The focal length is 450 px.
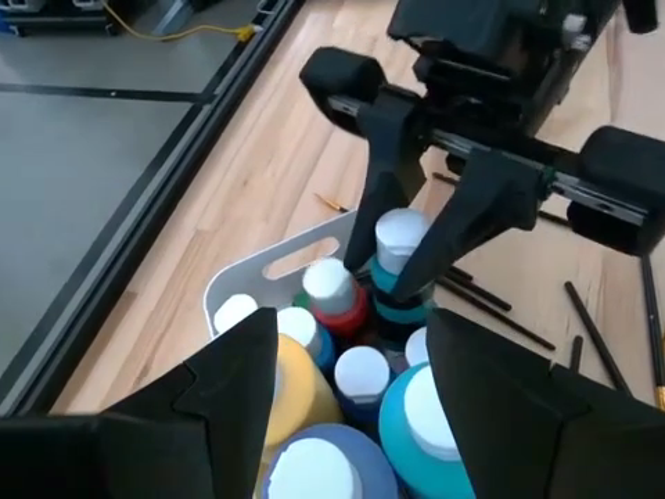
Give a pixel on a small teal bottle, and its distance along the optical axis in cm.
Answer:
(401, 237), 21.2 cm

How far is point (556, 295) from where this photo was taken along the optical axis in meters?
0.328

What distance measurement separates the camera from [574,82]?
0.446 metres

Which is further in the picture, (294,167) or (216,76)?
(216,76)

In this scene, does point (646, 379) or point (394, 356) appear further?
point (646, 379)

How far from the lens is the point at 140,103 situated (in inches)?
85.24

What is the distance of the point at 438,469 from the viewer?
153mm

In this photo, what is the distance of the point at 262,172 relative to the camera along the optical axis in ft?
1.518

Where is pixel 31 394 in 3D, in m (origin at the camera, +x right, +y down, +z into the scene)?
(-0.243, 0.117, 0.348)

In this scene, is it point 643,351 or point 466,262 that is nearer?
point 643,351

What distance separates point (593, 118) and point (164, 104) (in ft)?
6.818

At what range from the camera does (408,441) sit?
0.523ft

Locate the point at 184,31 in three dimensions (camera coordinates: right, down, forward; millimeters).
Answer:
(-832, -1229, 2487)

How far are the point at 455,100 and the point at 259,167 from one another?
28.4 centimetres

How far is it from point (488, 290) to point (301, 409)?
0.212 meters

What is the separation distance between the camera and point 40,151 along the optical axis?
6.895 ft

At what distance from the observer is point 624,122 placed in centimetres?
40.6

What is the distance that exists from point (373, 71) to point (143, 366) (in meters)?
0.288
